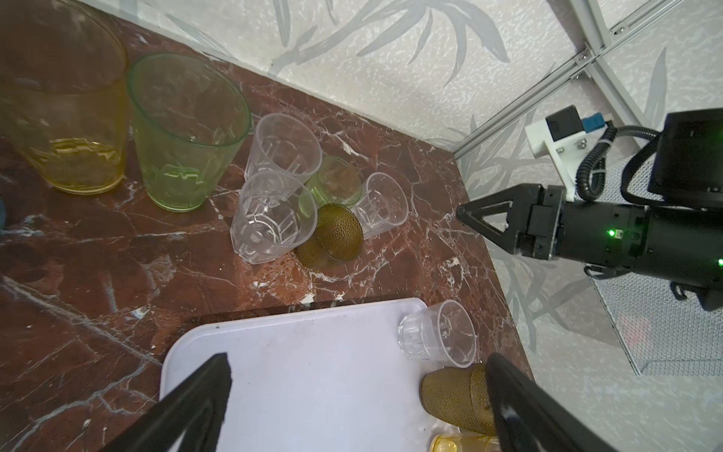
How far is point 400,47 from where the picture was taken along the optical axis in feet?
1.65

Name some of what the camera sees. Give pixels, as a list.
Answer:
- large amber glass (66,98)
- large light green glass (183,129)

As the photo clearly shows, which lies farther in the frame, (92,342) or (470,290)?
(470,290)

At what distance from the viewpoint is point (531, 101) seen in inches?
26.60

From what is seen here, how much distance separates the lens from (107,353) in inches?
8.62

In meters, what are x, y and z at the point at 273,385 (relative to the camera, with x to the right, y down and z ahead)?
(-0.096, 0.166, 0.281)

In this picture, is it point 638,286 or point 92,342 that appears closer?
point 92,342

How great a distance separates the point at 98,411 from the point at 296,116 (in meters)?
0.42

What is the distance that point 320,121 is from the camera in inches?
19.35

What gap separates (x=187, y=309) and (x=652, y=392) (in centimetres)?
83.0

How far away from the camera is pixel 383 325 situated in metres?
0.40

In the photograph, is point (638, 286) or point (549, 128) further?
point (638, 286)

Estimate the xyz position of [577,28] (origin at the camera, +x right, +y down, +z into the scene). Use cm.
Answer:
(46.9, -39.8, 54.7)

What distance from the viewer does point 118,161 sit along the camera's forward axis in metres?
0.24

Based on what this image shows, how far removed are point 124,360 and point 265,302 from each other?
5.10 inches

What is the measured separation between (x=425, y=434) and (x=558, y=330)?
46.7cm

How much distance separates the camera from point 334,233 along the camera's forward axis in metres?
0.31

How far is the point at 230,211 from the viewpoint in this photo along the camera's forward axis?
0.33 metres
